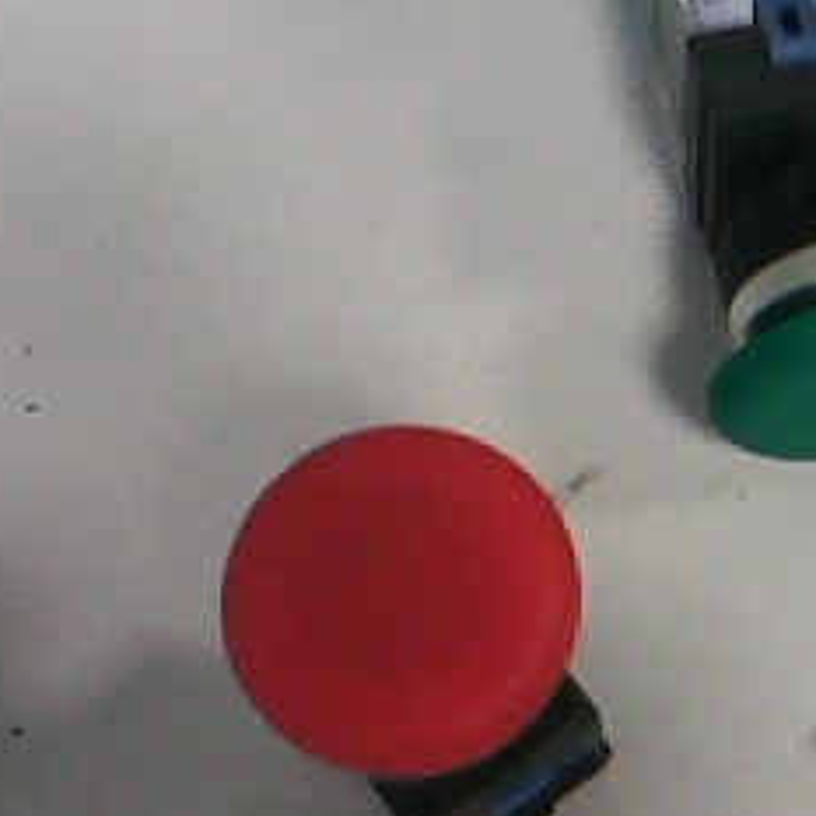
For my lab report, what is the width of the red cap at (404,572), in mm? about 37 mm
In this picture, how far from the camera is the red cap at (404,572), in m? about 0.179 m
